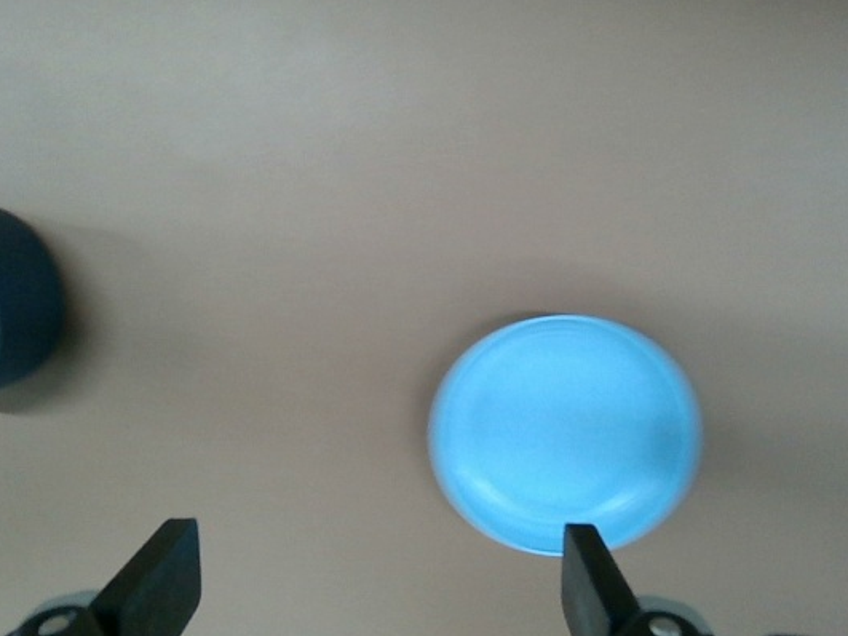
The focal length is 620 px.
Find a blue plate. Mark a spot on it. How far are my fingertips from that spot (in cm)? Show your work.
Where the fingertips would meet: pixel (386, 534), depth: about 16.4 cm
Blue plate: pixel (567, 417), depth: about 49.2 cm
Ahead = object depth - fingertip depth = 49.2 - 16.4 = 32.8 cm
Right of the fingertips: about 12.2 cm
Down from the fingertips: about 2.7 cm
Straight-line distance = sqrt(ahead^2 + right^2 + down^2) = sqrt(32.8^2 + 12.2^2 + 2.7^2) = 35.1 cm
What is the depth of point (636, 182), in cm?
45.9
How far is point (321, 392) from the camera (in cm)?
51.7
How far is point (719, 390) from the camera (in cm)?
48.1
